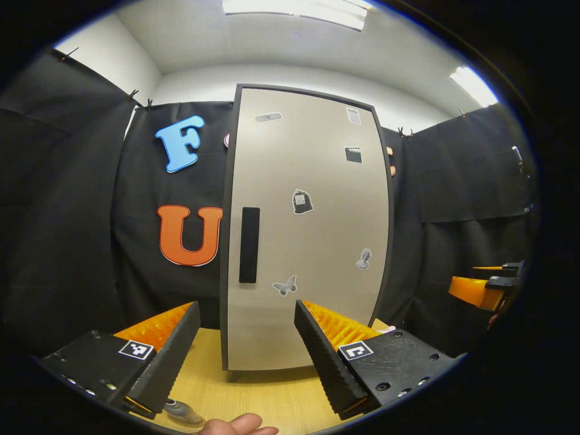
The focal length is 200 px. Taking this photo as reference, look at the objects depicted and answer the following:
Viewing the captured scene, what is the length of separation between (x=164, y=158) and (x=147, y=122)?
32.9 centimetres

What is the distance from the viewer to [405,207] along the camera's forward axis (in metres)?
0.983

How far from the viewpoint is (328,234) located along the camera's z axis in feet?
1.195

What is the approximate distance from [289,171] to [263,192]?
0.070 metres

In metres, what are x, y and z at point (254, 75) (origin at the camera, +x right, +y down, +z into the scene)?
(-0.166, -1.056, 0.928)

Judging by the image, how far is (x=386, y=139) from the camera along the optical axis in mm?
1039

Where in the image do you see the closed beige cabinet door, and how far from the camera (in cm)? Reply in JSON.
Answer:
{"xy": [306, 229], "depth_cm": 35.6}

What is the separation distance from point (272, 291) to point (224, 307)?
0.100 m

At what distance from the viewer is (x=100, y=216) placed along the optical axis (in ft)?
1.721

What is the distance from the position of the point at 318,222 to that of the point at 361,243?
10.7 centimetres

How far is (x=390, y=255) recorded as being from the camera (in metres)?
0.387

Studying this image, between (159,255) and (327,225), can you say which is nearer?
(327,225)

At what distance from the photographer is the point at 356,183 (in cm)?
38.5

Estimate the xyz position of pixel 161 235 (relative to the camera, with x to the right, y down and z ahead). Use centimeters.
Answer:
(-53.3, 8.6, 67.7)

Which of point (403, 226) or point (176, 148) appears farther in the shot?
point (403, 226)

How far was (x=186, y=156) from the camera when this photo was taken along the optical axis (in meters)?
0.754

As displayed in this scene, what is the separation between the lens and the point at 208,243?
72.2 cm
